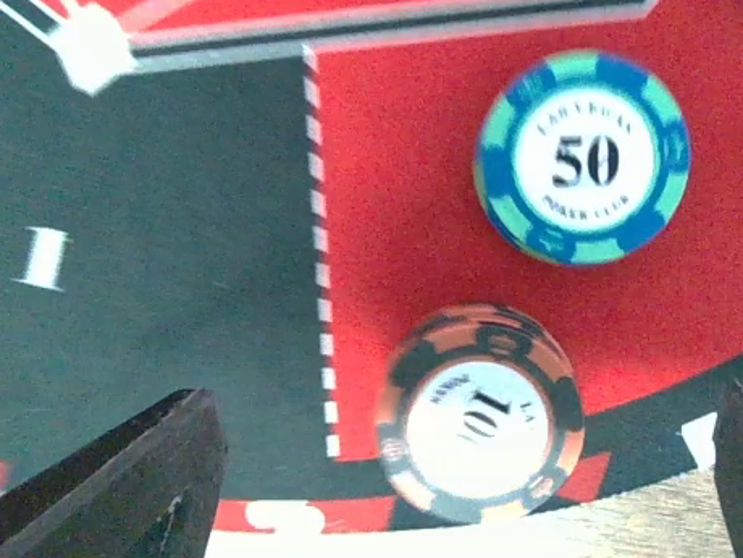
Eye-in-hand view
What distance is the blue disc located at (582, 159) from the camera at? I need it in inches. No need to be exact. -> Roughly 5 inches.
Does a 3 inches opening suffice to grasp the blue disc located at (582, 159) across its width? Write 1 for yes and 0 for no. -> 1
